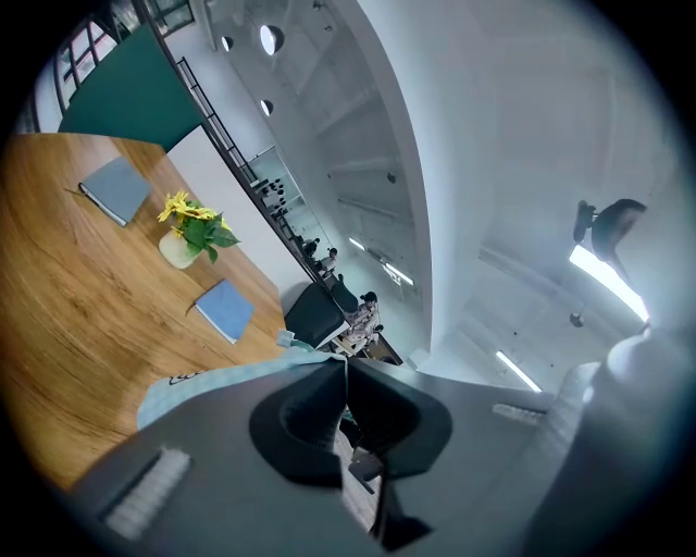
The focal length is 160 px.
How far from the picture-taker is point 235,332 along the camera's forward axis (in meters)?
0.391

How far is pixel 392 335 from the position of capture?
443.7cm

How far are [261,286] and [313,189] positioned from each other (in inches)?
210.62

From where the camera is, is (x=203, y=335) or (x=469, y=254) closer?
(x=203, y=335)

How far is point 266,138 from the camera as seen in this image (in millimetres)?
3803

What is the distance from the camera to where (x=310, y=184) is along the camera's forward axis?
5006 millimetres

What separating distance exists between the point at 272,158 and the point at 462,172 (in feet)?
17.907

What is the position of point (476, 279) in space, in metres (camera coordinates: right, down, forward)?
(2.517, 0.062, 2.711)

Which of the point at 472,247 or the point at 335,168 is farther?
the point at 335,168

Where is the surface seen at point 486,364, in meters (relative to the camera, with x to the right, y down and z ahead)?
(3.389, 2.182, 2.987)

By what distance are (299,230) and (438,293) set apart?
4908mm

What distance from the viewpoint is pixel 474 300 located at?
9.981 ft

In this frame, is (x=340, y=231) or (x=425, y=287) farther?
(x=340, y=231)

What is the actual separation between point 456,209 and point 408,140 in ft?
3.235

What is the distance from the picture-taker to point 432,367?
348.9 cm

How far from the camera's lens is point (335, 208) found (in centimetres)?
578.7

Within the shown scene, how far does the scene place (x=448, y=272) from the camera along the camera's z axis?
7.111ft
